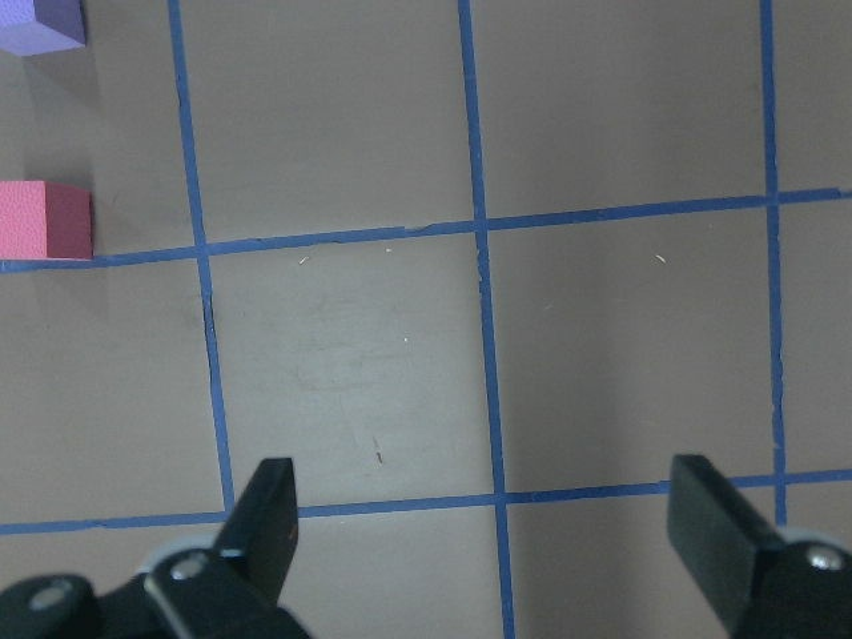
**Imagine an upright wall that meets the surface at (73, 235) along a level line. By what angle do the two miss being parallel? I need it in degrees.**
1

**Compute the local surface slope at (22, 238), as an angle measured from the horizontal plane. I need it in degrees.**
4

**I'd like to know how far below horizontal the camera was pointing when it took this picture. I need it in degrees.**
83

